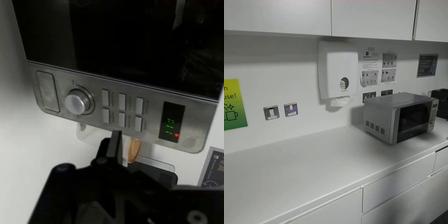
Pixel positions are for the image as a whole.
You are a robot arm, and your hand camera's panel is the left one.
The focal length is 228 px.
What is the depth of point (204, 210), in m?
0.080
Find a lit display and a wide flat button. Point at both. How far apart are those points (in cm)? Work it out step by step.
Lit display: at (171, 122), depth ~ 26.0 cm
Wide flat button: at (48, 91), depth ~ 30.5 cm
Gap across the image ~ 16.3 cm
Depth gap = 30.5 - 26.0 = 4.5 cm
Total distance = sqrt(gap across the image**2 + depth gap**2) = sqrt(16.3**2 + 4.5**2) = 16.9 cm
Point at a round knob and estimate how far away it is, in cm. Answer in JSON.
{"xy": [77, 102], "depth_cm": 28.3}
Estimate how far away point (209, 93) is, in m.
0.226
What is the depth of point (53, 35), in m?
0.256
